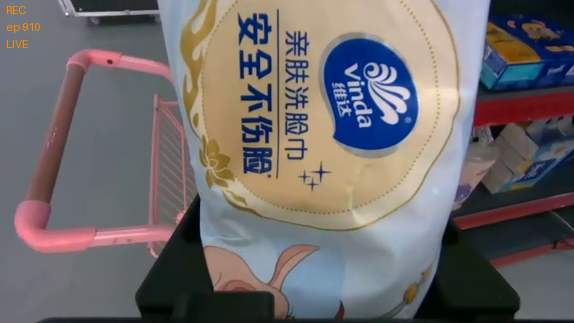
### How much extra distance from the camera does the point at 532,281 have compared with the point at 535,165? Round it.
About 43 cm

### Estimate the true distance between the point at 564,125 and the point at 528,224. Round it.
About 70 cm

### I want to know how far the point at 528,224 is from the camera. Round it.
About 124 cm

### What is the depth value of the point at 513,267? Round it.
About 121 cm

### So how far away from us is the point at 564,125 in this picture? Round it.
About 73 cm

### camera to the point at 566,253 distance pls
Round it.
About 126 cm

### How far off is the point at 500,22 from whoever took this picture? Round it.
About 48 cm

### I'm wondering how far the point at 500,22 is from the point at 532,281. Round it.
About 119 cm

